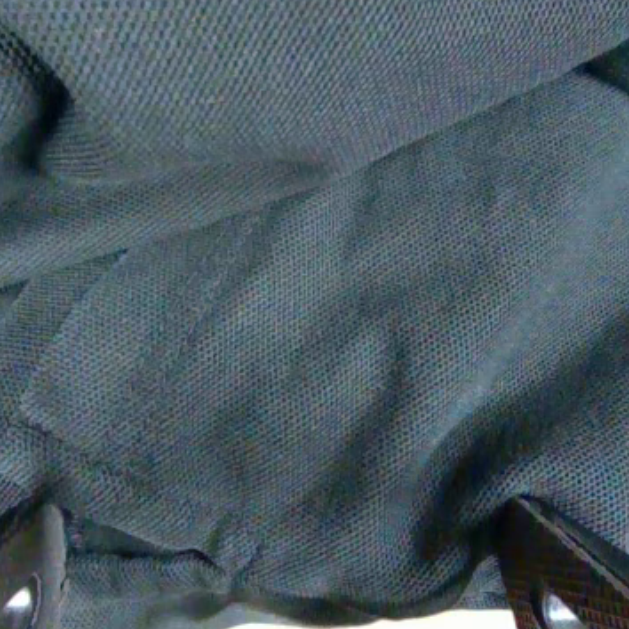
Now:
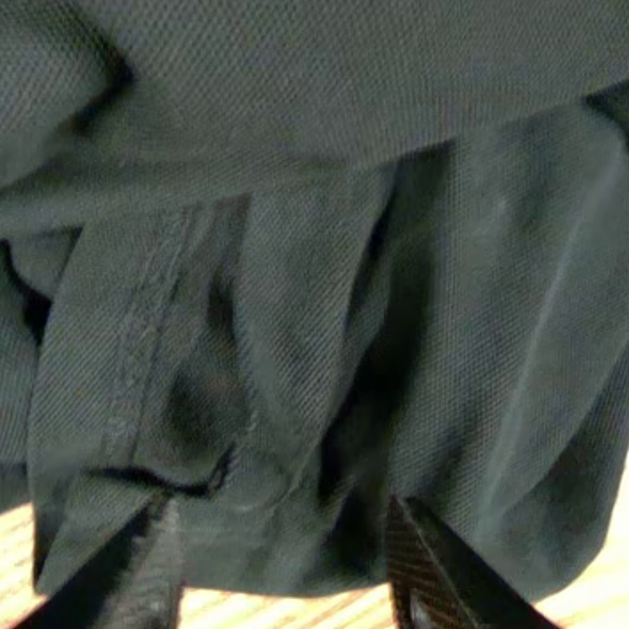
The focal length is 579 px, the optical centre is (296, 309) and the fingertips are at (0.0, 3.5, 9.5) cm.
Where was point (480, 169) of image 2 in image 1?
[474, 159]
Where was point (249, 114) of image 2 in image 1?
[199, 117]
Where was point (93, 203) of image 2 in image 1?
[57, 247]
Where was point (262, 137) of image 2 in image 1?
[221, 145]
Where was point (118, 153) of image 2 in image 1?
[76, 185]
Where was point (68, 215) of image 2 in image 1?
[32, 268]
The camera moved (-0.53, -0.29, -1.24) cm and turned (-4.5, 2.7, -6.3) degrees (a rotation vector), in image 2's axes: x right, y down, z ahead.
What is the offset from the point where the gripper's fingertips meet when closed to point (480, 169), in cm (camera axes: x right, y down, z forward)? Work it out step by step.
Same point in image 1: (474, 159)
Lens distortion: small
Corrected for the turn = (474, 159) rotated by (4.5, -2.7, 6.3) degrees = (466, 131)
Parallax in y = 131 - 169 = -38 px
Pixels from centre = 131 - 309 = -178 px
Depth = (focal length · move down - pixels from centre · move ahead) / parallax = (579 · (-0.29) - (-178) · (-1.24)) / (-38) = (-167.91 - 220.72) / (-38) = -388.63 / (-38) = 10.2 cm
Right of the camera = (x - centre x) · depth / focal length = (480 - 296) · 10.2 / 579 = 3.2 cm
Down from the camera = (y - centre y) · depth / focal length = (169 - 309) · 10.2 / 579 = -2.5 cm
From the fingertips = (right, down, depth) - fingertips = (3.2, -2.5, 10.2) - (0.0, 3.5, 9.5) = (3.2, -6.0, 0.7) cm
Between the fingers? no
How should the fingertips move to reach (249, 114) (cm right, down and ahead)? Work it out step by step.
Same point in image 1: (199, 117)
Lens distortion: small
Corrected for the turn = (199, 117) rotated by (4.5, -2.7, 6.3) degrees = (192, 52)
Parallax in y = 52 - 114 = -62 px
Pixels from centre = 52 - 309 = -257 px
Depth = (focal length · move down - pixels from centre · move ahead) / parallax = (579 · (-0.29) - (-257) · (-1.24)) / (-62) = (-167.91 - 318.68) / (-62) = -486.59 / (-62) = 7.8 cm
Right of the camera = (x - centre x) · depth / focal length = (249 - 296) · 7.8 / 579 = -0.6 cm
Down from the camera = (y - centre y) · depth / focal length = (114 - 309) · 7.8 / 579 = -2.6 cm
From the fingertips = (right, down, depth) - fingertips = (-0.6, -2.6, 7.8) - (0.0, 3.5, 9.5) = (-0.6, -6.1, -1.7) cm
Between the fingers? no
